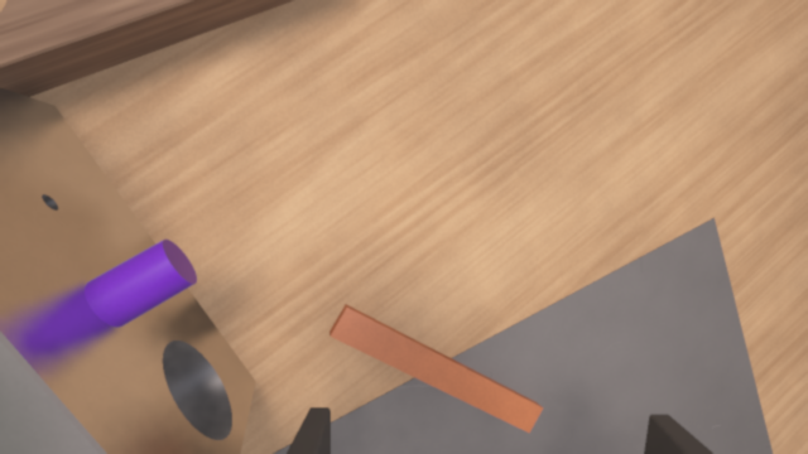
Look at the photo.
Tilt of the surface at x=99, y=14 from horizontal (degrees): 0
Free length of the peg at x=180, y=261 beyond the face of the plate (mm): 17
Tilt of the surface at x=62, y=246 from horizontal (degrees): 90
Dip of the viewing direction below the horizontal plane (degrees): 74
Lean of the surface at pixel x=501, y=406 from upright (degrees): 90
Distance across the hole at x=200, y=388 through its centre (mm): 27
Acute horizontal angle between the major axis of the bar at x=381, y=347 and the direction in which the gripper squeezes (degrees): 30
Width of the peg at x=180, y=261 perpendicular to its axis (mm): 11
